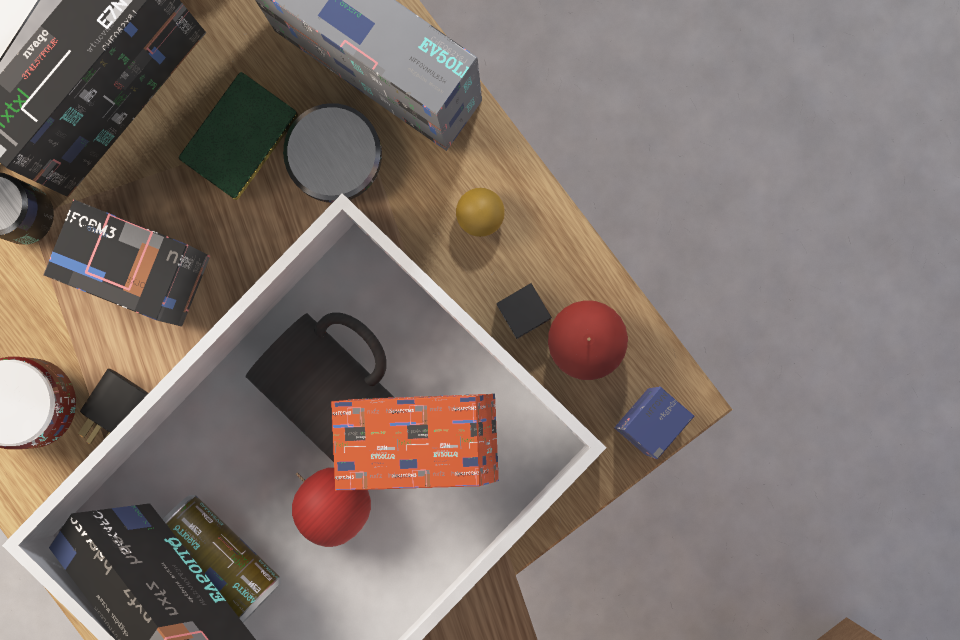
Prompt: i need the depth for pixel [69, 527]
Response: ~2.20 m

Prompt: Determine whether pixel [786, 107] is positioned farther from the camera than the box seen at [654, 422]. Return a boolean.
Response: True

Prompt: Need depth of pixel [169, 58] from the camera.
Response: ~2.30 m

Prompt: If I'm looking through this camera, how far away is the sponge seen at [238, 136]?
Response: ~2.33 m

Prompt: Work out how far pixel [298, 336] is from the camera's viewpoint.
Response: ~2.28 m

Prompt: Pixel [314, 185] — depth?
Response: ~2.32 m

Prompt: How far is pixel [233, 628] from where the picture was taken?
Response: ~2.20 m

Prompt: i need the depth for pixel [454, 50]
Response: ~2.07 m

